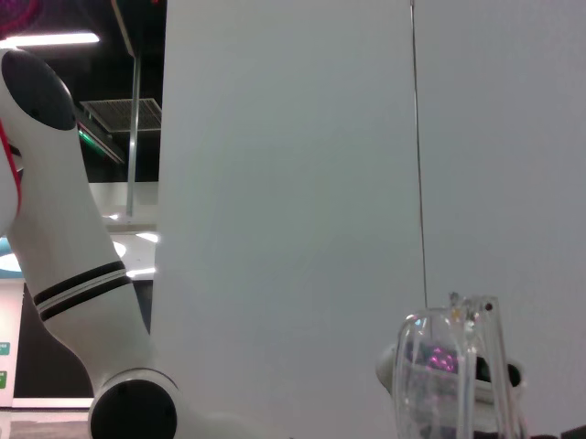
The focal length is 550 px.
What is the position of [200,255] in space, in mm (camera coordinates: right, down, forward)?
(-136, 48, 769)

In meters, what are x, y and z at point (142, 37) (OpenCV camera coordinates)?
(-1.047, -1.232, 3.738)

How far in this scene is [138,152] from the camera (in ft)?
13.207

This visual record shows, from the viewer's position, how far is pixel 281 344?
720 millimetres

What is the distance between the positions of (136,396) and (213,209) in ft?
1.412

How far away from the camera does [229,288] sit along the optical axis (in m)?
0.750

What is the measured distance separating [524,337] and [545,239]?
0.131 meters

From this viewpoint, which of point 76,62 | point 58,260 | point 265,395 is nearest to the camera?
point 58,260

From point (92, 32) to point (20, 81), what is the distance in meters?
3.338

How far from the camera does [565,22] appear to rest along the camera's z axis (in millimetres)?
794

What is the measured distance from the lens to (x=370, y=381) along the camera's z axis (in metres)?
0.691

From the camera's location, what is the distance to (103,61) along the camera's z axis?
385.7 centimetres

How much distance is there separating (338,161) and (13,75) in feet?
1.509

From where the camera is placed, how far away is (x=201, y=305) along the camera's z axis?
74.9cm

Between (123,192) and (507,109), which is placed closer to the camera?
(507,109)

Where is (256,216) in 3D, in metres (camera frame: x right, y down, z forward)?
(-0.059, -0.006, 0.775)

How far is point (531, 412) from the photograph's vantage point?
658mm

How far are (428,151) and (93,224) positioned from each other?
0.490m

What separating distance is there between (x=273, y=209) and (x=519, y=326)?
13.81 inches

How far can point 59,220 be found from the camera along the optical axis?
413 mm

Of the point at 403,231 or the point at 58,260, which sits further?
the point at 403,231

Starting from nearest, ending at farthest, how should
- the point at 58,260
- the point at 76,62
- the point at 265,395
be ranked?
the point at 58,260
the point at 265,395
the point at 76,62

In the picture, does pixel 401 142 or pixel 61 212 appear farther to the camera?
pixel 401 142
